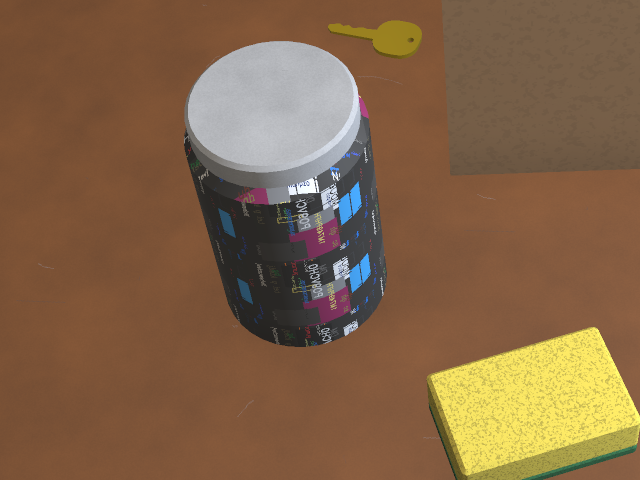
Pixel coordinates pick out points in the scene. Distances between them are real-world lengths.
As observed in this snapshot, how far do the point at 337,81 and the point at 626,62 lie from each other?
16.1cm

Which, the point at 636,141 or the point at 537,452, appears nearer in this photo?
the point at 537,452

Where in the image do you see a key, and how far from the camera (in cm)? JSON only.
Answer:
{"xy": [386, 37], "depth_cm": 83.1}

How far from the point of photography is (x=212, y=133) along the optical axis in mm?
610

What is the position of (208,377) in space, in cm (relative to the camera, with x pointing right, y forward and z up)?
(-5.7, 70.5, -7.0)

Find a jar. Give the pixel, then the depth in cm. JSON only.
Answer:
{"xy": [288, 191], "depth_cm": 60.8}

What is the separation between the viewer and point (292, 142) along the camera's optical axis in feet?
1.976

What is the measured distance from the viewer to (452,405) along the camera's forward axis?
2.119ft

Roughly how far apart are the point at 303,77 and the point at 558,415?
19.4 cm

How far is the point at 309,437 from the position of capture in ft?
2.224

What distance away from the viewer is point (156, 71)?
0.839m

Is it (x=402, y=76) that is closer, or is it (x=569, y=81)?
(x=569, y=81)

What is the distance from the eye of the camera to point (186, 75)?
834 millimetres

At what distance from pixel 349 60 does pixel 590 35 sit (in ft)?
0.623

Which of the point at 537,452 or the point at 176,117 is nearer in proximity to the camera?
the point at 537,452

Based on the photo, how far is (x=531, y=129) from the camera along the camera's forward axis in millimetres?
733

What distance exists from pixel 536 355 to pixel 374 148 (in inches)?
7.11

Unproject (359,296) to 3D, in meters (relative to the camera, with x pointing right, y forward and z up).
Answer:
(0.020, 0.688, -0.028)

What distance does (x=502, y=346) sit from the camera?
69.7 centimetres
